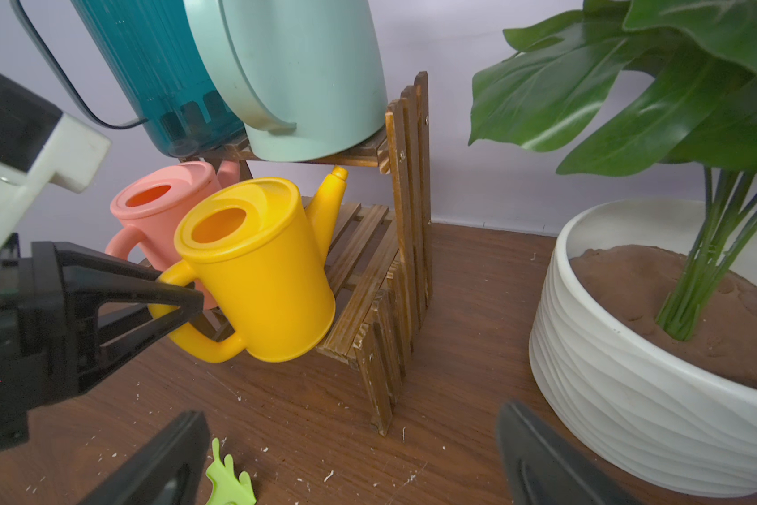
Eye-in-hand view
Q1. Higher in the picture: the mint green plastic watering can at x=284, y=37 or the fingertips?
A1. the mint green plastic watering can at x=284, y=37

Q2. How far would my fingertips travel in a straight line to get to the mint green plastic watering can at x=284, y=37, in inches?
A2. 8.0

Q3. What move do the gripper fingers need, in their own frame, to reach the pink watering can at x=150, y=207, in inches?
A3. left: 6.7, up: 0.0, forward: 7.6

